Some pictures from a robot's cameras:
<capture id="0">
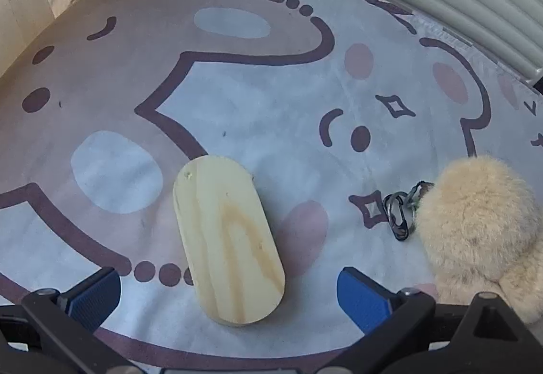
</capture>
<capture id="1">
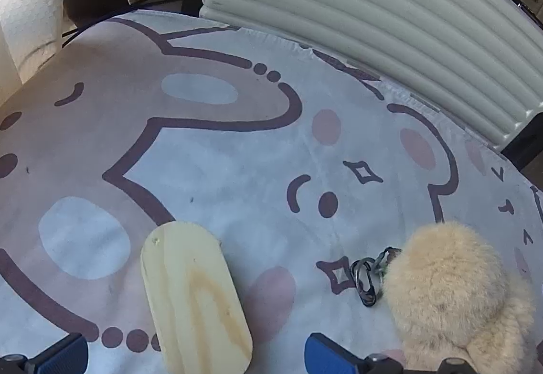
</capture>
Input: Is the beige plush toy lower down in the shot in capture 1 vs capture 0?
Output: Yes.
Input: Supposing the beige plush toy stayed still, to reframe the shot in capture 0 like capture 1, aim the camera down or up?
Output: Up.
